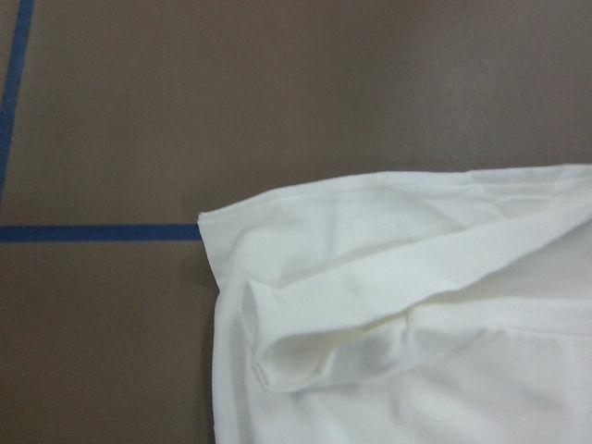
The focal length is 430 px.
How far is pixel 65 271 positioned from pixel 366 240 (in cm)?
17.4

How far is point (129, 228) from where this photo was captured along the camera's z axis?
25.5cm

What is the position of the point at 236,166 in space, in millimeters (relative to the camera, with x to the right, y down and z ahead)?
(-37, -36, 263)

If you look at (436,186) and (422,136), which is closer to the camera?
(436,186)

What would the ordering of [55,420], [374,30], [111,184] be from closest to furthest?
[55,420] < [111,184] < [374,30]

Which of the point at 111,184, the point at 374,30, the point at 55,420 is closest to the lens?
the point at 55,420

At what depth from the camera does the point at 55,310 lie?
244 millimetres

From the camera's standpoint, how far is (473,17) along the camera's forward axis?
28.6 centimetres

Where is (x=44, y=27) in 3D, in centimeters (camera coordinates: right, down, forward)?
(-16.9, -13.3, 28.8)

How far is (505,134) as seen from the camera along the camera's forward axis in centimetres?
26.6

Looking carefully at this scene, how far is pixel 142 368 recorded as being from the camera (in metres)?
0.24

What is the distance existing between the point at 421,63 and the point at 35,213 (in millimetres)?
257

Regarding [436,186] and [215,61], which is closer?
[436,186]

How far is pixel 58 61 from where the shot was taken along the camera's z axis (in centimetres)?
28.2

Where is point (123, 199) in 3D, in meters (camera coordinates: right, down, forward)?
(-0.104, -0.015, 0.259)

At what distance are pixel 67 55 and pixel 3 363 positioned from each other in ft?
0.64

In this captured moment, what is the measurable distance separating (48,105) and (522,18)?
315mm

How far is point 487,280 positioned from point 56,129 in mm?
272

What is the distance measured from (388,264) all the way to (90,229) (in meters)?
0.17

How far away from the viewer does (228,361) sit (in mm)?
225

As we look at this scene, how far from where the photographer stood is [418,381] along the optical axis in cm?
22.3

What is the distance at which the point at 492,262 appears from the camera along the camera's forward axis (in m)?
0.23

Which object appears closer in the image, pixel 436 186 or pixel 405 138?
pixel 436 186
